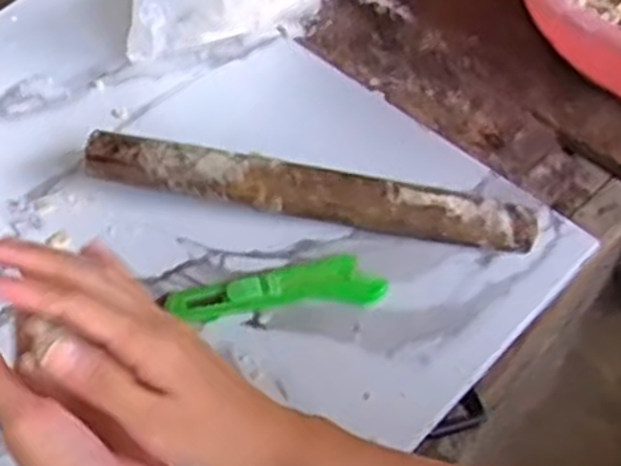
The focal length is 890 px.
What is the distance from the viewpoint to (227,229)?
61.4cm

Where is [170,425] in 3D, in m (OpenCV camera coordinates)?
(-0.056, 0.077, 0.357)

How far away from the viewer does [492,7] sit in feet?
2.421

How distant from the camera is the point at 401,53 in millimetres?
722

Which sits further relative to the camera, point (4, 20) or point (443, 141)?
point (4, 20)

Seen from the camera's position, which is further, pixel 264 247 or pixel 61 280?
pixel 264 247

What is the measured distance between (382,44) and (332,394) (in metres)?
0.308

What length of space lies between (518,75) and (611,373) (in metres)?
0.868

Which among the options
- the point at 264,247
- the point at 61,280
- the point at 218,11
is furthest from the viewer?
the point at 218,11

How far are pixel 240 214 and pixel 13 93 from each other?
226mm

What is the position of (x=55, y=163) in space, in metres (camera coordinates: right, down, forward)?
(-0.191, -0.052, 0.651)

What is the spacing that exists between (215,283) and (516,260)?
200mm

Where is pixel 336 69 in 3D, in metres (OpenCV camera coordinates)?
(0.019, -0.127, 0.695)

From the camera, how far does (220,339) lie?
0.573 m

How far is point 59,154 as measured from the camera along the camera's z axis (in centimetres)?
65.7

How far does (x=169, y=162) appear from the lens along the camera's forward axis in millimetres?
606

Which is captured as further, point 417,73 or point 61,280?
point 417,73

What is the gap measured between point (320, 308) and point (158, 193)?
14.5cm

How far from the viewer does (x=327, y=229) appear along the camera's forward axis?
0.612 metres

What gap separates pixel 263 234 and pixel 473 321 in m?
0.148

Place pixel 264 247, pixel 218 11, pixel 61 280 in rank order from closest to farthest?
pixel 61 280
pixel 264 247
pixel 218 11

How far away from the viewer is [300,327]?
579 mm

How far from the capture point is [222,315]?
58.1 centimetres
